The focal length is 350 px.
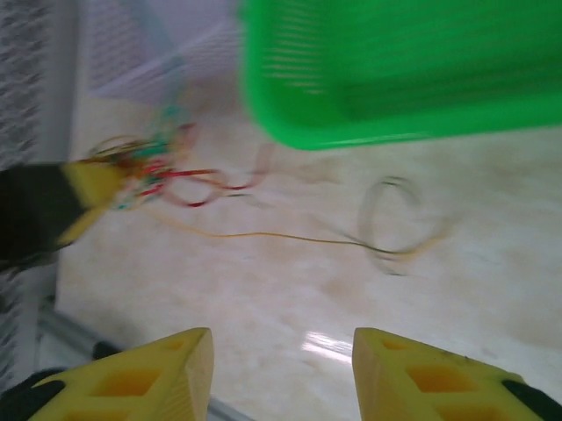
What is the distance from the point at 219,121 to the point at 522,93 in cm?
30.5

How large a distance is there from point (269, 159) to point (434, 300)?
0.213m

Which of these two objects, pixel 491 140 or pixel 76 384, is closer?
pixel 76 384

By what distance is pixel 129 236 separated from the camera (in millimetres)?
514

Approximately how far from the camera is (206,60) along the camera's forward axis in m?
0.382

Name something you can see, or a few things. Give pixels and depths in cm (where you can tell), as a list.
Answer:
- green basket (395, 88): 30.1 cm
- cables (158, 167)
- thin yellow strand (263, 233)

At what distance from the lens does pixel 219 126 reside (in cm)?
42.0

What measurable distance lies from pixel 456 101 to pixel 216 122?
0.266 metres

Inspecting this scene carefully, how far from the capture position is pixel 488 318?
0.850ft

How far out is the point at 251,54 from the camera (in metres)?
0.272

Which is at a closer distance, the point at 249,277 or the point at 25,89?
the point at 249,277

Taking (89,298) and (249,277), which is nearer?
(249,277)

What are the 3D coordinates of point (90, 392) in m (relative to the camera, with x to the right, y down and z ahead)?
(-0.035, 0.032, 0.062)

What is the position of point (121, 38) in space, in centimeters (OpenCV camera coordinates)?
(-22.4, -24.8, 48.1)

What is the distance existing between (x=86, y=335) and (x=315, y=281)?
446mm

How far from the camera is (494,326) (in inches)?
10.11

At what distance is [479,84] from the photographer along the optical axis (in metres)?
0.265

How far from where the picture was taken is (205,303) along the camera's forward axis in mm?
423
